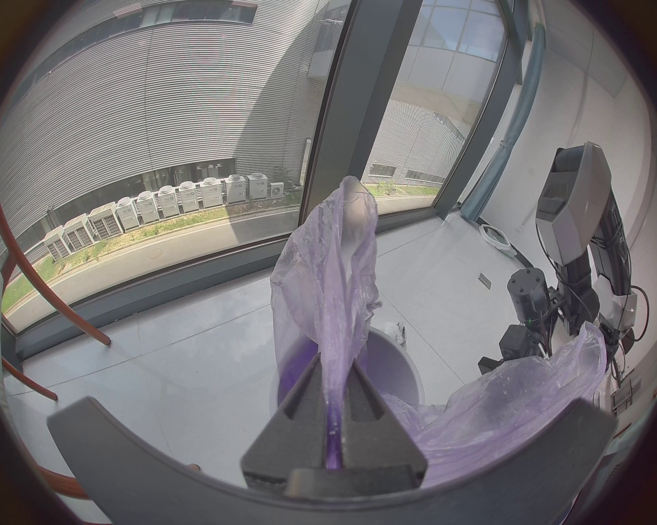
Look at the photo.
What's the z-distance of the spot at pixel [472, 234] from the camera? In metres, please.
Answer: About 1.532 m from the camera.
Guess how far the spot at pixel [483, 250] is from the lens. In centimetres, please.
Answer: I'd say 134.7 cm.
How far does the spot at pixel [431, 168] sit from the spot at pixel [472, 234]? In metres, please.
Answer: roughly 0.990 m
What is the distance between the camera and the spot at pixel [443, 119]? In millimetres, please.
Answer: Roughly 761 mm.
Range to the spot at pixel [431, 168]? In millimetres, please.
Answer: Roughly 1045 mm.
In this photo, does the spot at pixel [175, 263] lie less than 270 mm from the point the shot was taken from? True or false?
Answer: false
